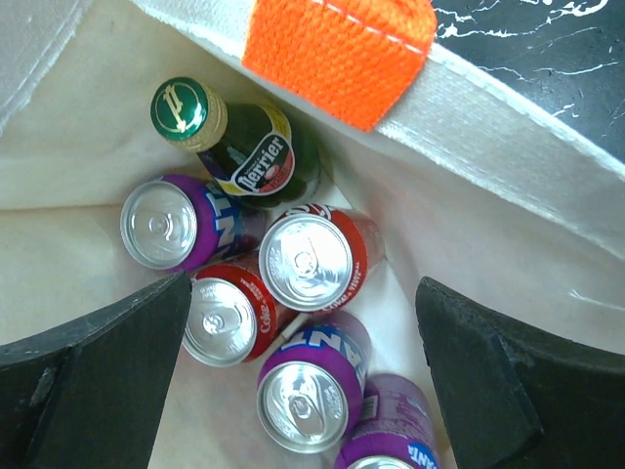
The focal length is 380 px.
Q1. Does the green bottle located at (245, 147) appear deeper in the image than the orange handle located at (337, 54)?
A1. yes

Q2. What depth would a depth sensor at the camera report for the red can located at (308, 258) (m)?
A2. about 0.213 m

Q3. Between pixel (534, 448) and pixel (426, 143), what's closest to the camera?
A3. pixel (534, 448)

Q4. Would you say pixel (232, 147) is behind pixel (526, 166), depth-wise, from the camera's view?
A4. yes

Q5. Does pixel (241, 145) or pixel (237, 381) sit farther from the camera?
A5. pixel (237, 381)

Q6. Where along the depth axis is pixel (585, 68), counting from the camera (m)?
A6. about 0.276 m

